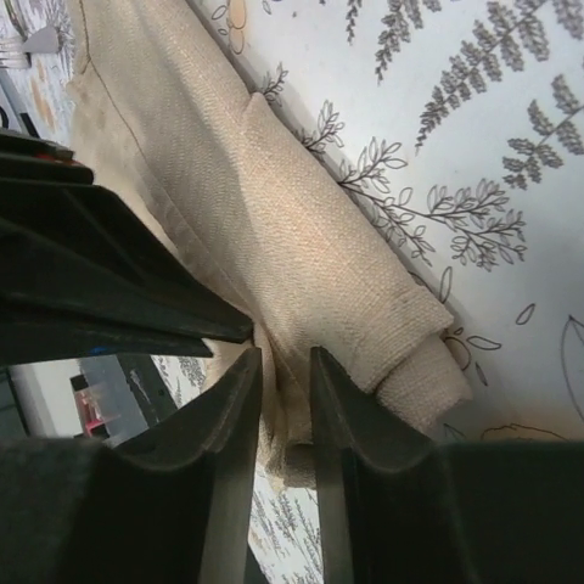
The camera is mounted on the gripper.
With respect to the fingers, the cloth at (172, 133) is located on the left.
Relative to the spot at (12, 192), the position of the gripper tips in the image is lower.
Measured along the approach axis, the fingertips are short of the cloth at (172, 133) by 85mm.
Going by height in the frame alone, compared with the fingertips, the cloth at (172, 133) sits higher.
